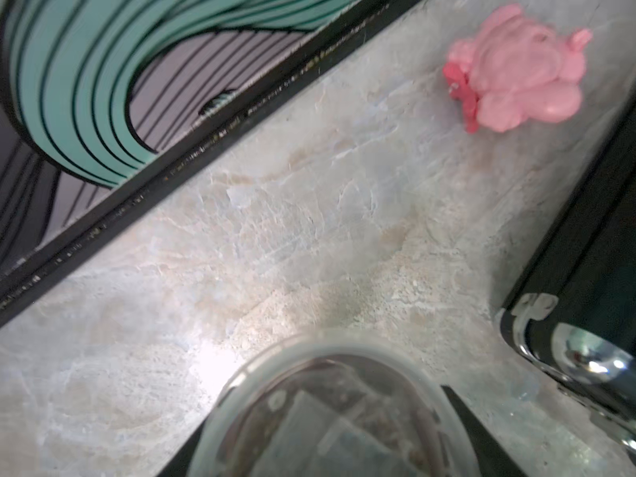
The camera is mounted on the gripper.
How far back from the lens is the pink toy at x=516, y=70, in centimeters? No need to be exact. 12
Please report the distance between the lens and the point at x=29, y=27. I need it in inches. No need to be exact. 5
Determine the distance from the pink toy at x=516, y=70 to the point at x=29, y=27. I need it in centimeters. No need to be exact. 23
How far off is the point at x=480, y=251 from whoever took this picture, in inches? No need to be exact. 6
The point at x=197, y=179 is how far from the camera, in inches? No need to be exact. 7
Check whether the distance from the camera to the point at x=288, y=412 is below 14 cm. Yes.
